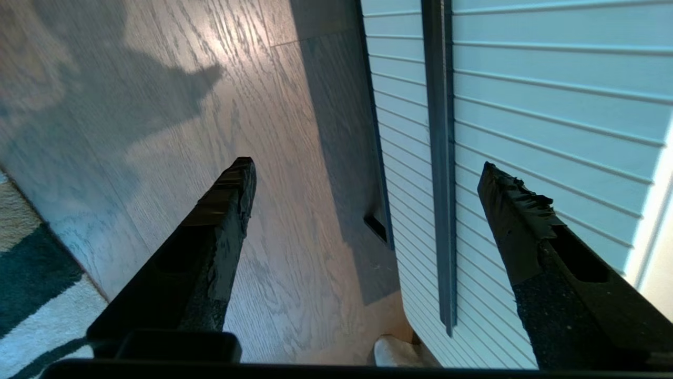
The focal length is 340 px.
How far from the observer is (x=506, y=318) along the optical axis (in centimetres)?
31.9

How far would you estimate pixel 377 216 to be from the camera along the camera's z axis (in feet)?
2.146

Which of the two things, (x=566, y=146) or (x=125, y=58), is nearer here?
(x=566, y=146)

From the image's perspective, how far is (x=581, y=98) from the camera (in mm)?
186

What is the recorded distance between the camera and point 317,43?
49.2cm

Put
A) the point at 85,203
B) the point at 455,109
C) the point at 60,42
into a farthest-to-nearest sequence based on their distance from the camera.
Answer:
the point at 85,203 > the point at 60,42 > the point at 455,109

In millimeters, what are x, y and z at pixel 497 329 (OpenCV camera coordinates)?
(162, 140, 341)

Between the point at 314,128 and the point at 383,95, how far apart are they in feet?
0.546

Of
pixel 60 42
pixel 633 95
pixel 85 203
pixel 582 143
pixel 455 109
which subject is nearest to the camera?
pixel 633 95

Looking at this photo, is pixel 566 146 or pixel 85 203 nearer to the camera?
pixel 566 146

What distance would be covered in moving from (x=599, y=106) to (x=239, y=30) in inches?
16.33

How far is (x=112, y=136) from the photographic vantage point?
0.432 m

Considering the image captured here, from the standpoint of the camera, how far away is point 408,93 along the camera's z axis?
0.351 metres

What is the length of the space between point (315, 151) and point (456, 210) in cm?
28.4

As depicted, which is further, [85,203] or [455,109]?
[85,203]

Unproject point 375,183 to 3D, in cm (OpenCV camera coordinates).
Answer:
(7.0, -1.5, 62.9)

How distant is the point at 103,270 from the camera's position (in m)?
0.492

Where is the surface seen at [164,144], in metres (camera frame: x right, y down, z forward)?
(-0.237, -0.065, 0.462)

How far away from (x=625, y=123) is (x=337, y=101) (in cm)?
41.1

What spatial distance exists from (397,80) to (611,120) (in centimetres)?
21.9

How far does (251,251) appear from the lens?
578 mm

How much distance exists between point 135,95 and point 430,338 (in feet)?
1.762

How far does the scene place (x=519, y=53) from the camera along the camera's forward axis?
211 mm
